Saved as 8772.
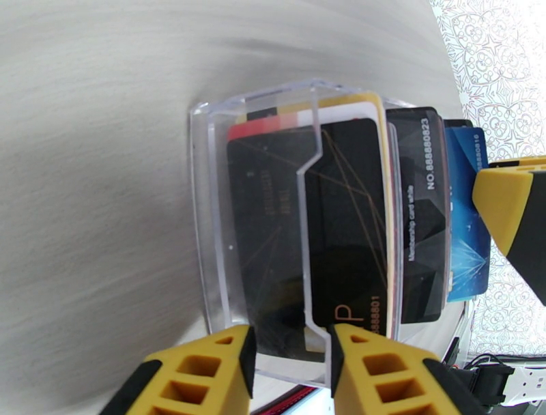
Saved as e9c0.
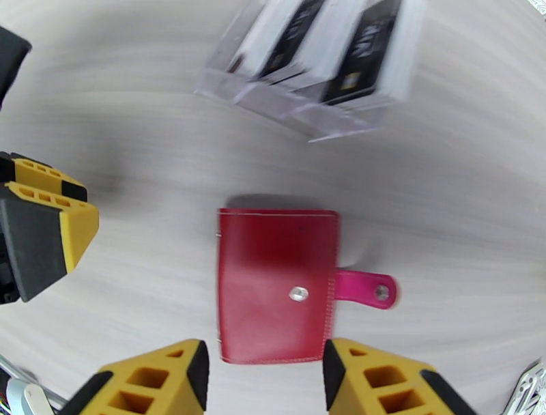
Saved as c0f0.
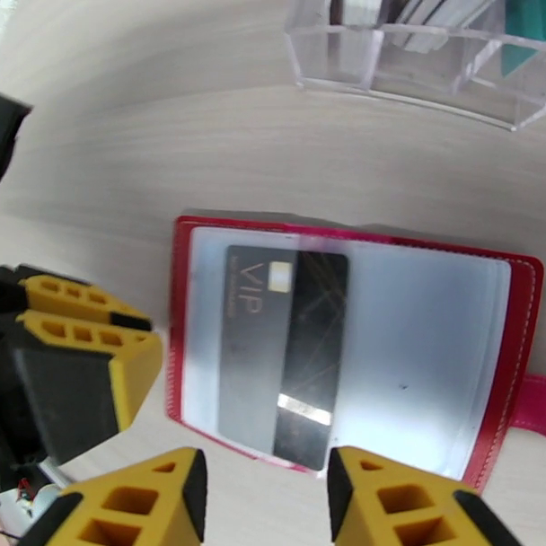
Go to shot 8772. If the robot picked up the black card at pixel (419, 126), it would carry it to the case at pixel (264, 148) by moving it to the left in the frame.
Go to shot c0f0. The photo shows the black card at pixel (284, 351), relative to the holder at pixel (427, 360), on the left.
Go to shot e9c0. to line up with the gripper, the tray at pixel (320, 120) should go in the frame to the left.
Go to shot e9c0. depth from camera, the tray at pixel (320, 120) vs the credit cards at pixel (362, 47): farther
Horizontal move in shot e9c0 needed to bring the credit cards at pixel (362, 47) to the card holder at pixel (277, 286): left.
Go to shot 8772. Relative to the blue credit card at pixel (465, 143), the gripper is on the left.
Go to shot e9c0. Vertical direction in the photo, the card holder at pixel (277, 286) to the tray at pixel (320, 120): up.
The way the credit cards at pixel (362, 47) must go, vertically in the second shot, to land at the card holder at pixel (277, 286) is down.
